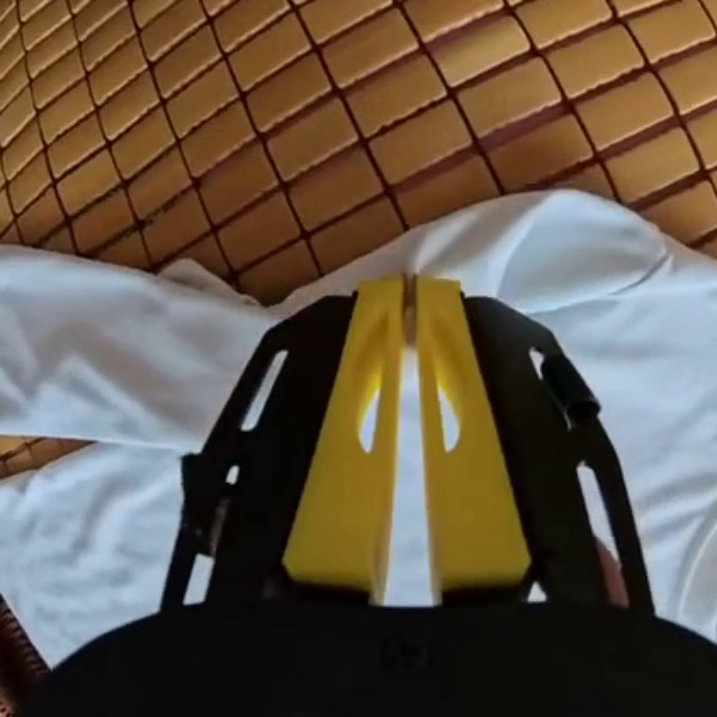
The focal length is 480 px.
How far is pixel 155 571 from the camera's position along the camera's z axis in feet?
1.226

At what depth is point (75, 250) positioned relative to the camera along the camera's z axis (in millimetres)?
316

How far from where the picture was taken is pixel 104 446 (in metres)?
0.350

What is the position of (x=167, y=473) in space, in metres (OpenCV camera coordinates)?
(-0.141, 0.087, 0.340)

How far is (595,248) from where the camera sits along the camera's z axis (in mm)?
214

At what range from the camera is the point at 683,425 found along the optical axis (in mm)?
239

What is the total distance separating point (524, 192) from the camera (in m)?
0.212

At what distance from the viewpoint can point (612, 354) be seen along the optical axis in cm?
23.6

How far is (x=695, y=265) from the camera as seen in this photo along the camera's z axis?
205 millimetres

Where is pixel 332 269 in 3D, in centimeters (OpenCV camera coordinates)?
(-1.5, -5.0, 26.9)

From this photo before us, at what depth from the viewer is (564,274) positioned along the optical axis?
0.221 m
